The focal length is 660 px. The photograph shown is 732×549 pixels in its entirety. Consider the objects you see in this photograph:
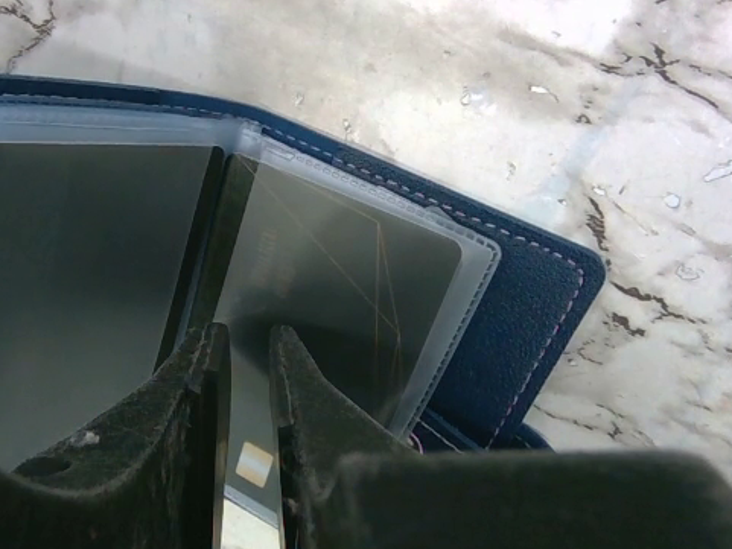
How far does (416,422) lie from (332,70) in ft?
0.255

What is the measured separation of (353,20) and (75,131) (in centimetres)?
5.8

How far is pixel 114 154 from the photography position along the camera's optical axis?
0.119 m

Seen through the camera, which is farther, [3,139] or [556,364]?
[556,364]

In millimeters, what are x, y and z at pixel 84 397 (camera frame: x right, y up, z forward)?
(-64, -28, 143)

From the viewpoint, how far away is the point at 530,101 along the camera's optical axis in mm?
127

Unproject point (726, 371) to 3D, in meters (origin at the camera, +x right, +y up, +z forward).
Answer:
(0.067, -0.018, 0.135)

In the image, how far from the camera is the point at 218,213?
0.478ft

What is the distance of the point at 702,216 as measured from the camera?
127 mm

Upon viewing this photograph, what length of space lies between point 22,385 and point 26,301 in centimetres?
2.0

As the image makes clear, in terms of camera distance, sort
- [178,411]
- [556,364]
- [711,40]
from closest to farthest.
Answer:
[178,411] < [711,40] < [556,364]

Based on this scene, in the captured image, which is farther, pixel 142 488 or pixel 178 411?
pixel 178 411

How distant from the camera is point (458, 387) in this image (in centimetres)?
14.7

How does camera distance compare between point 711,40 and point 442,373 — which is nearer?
point 711,40

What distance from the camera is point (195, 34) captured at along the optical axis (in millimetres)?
140

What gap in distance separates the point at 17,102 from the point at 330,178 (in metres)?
0.062

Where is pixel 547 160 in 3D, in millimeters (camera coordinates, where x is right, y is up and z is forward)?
(33, 22, 130)

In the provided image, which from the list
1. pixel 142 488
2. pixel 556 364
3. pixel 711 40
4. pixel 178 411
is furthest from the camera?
pixel 556 364

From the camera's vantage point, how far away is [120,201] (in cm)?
12.5

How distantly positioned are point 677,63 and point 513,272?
0.152 feet

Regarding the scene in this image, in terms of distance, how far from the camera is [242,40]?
0.452ft

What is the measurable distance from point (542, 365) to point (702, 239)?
1.48 inches

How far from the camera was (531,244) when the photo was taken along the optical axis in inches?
5.29
